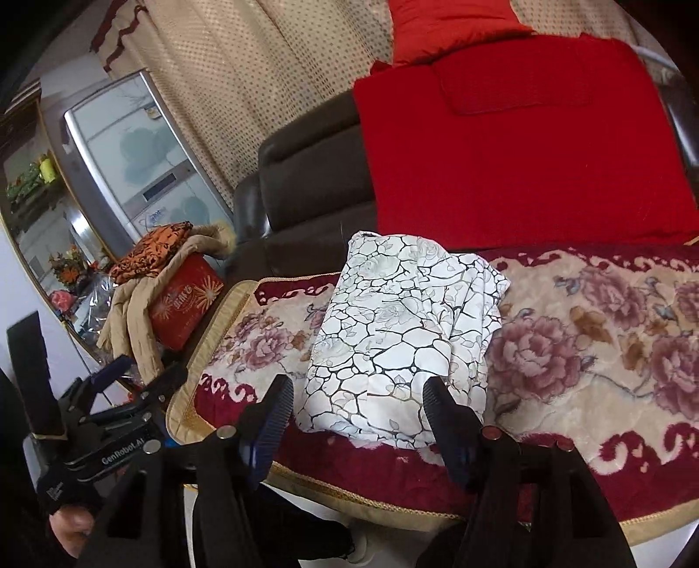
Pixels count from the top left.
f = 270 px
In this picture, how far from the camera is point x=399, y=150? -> Its depth is about 0.550 m.
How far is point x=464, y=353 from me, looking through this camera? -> That's 0.291 m.
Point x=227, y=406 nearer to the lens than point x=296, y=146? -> yes
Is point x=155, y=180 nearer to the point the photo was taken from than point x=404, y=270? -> no
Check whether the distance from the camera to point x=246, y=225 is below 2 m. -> yes
